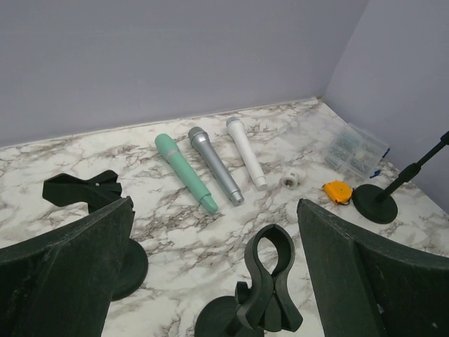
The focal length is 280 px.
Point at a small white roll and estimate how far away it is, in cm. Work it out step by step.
Pixel: (293, 177)
Edge pixels: (288, 188), (297, 170)
Span in the image = √((297 − 288)² + (188 − 170)²) = 20 px
Actual span ≈ 4.9 cm
Depth = focal length × actual span ÷ span in the image = 280 × 4.9 ÷ 20 = 68.6 cm
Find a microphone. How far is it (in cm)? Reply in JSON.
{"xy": [198, 137], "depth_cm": 67.8}
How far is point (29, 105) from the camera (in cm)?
57.7
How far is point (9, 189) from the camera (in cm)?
53.4
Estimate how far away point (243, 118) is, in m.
0.832
